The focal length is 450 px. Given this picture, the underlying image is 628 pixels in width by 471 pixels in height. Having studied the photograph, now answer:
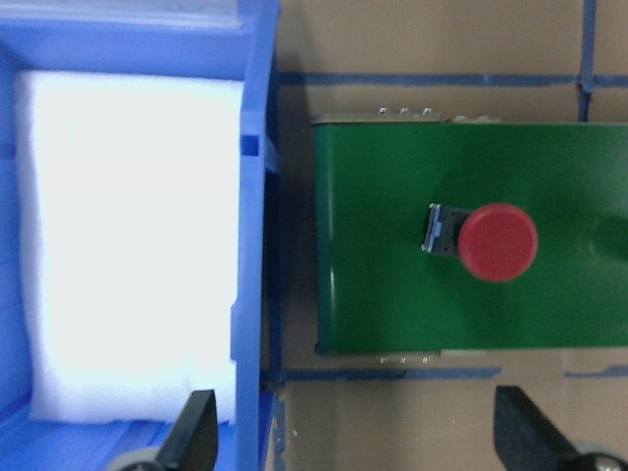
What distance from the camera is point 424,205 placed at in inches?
11.36

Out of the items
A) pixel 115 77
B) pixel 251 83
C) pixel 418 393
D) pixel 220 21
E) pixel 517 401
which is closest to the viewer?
pixel 517 401

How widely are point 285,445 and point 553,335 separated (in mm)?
225

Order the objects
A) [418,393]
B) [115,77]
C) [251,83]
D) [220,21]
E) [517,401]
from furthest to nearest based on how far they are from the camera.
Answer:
[418,393], [115,77], [220,21], [251,83], [517,401]

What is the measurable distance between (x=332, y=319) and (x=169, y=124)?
0.574ft

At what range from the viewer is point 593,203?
11.46 inches

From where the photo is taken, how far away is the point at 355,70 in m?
0.348

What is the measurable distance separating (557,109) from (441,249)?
17.1 cm

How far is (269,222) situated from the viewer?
35.7 cm

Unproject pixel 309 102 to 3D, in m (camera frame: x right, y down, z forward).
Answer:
(-0.005, -0.104, 0.350)

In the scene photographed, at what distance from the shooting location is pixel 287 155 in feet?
1.159

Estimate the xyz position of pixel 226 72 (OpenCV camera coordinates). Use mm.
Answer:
(-62, -114, 313)

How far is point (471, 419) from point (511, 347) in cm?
11.4

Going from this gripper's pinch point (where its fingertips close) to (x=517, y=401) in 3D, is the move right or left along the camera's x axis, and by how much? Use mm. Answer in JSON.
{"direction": "right", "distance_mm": 46}

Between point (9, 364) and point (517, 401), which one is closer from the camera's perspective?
point (517, 401)

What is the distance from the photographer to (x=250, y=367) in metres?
0.227

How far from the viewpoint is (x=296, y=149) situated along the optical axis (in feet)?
1.159

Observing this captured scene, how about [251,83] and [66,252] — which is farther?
[66,252]

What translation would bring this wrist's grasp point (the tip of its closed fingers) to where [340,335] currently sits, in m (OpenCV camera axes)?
(0.003, 0.006, 0.134)

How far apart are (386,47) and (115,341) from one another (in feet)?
0.975

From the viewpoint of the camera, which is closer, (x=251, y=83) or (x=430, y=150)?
(x=251, y=83)

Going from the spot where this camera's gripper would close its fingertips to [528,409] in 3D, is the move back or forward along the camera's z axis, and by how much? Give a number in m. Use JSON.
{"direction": "back", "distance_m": 0.033}

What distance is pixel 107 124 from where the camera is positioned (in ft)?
1.037

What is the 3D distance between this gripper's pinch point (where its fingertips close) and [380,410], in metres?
0.235

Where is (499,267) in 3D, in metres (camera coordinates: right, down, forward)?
(0.103, 0.017, 0.255)

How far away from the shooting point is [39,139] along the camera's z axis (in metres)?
0.316

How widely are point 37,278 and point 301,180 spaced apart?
203mm
